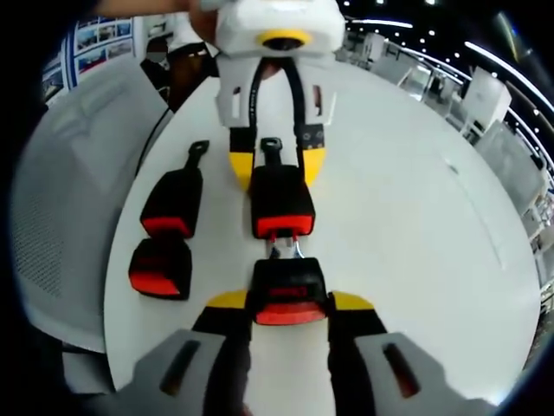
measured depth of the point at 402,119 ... 15.3 inches
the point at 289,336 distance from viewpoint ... 4.4 inches
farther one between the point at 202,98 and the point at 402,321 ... the point at 202,98
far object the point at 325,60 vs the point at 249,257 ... the point at 249,257
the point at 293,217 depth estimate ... 5.5 inches
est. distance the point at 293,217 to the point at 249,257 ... 2.0 inches
